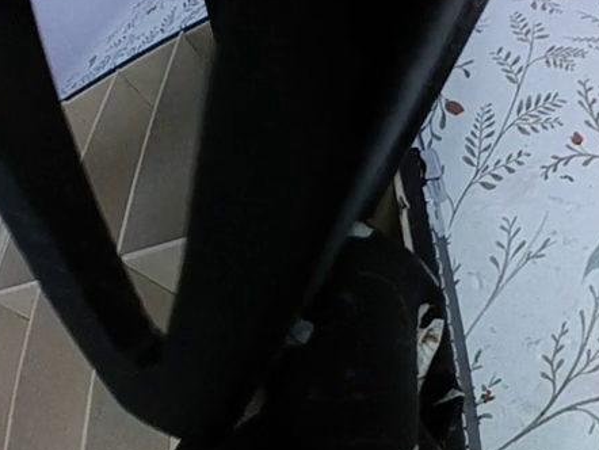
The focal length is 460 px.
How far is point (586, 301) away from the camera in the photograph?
13.5 cm

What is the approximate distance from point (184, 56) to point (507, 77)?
187mm

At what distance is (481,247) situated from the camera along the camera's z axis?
0.537 ft

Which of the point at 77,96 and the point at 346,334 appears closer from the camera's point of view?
the point at 346,334

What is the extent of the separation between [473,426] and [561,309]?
0.160ft

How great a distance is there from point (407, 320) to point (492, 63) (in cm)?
17.7

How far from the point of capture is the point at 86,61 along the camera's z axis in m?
0.49

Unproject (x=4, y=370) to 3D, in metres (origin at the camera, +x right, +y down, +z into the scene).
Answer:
(-0.165, 0.085, 0.216)

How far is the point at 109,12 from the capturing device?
1.743 ft

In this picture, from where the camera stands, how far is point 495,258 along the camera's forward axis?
15.9 cm

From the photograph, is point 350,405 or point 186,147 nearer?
point 350,405

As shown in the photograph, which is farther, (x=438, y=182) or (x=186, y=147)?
(x=186, y=147)

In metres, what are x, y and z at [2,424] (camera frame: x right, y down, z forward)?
(-0.162, 0.112, 0.203)

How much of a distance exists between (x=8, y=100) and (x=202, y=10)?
16.31 inches

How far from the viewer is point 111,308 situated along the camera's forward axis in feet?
0.16

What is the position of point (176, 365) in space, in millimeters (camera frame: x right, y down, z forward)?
(-13, 15, 48)

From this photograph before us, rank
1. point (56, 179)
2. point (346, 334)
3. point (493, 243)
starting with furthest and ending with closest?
1. point (493, 243)
2. point (346, 334)
3. point (56, 179)

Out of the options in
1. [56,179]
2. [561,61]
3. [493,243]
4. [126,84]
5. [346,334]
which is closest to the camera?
[56,179]

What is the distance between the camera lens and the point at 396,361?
6.9cm

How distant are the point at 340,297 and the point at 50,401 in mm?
176

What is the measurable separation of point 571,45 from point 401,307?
0.19 meters

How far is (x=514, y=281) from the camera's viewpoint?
0.15 m

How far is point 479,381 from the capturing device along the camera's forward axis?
140mm
